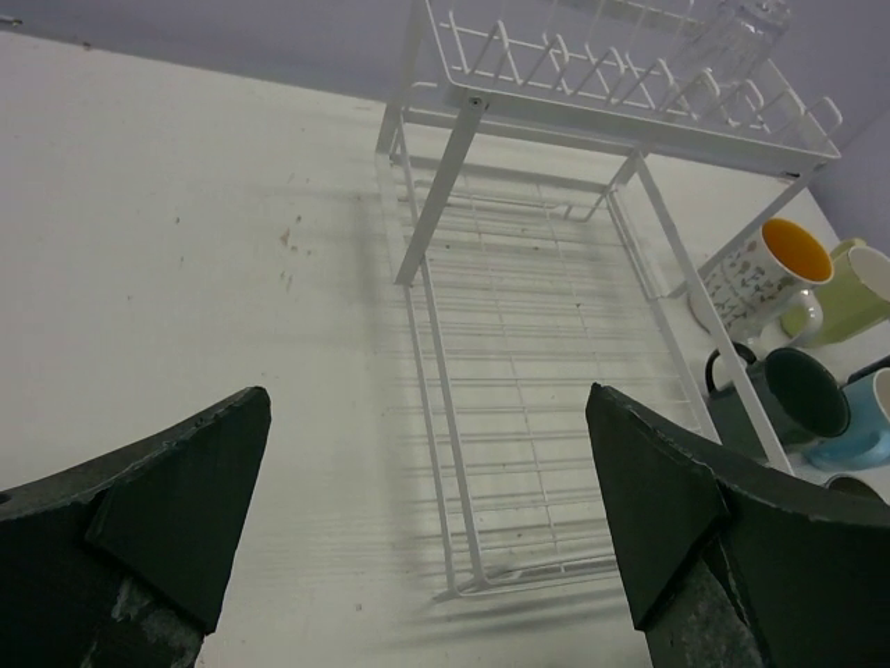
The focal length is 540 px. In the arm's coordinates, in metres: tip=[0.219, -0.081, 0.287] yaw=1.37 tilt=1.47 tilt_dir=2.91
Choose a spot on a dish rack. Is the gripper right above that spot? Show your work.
Dish rack: pixel (536, 302)
Spot straight below the gripper: (320, 602)
Offset right in the image ≈ 0.180 m
Offset up in the image ≈ 0.291 m
Image right, in the arm's axes = (cos(yaw), sin(yaw)) = (cos(1.37), sin(1.37)) = (0.199, 0.980)
Image up, in the arm's axes = (-sin(yaw), cos(yaw)) = (-0.980, 0.199)
Move = offset right × image right + offset up × image up = 0.180 × (0.199, 0.980) + 0.291 × (-0.980, 0.199) = (-0.249, 0.234) m
Goal = tip + move = (0.219, -0.081) + (-0.249, 0.234) = (-0.030, 0.153) m
Distance to move = √((-0.249)² + 0.234²) = 0.342 m
Lined up (within 0.02 m)? 0.342 ≥ 0.02, so no
